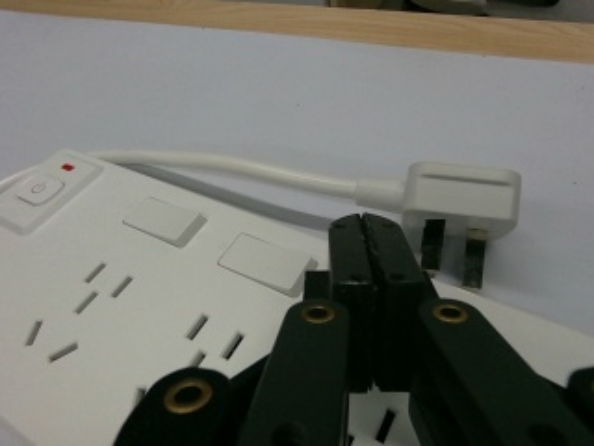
Input: Give the pixel coordinates of a red light. Don't guess: give missing if it isn't shown.
Output: column 69, row 166
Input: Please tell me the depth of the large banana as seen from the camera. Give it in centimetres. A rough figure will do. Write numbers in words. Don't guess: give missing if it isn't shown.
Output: missing
Input: How far is the white plug at column 463, row 199 to the spot at pixel column 264, row 173 (centimetres)? A rough figure will do. Write numbers in words. Don't guess: give missing if it isn't shown.
Output: Seven centimetres
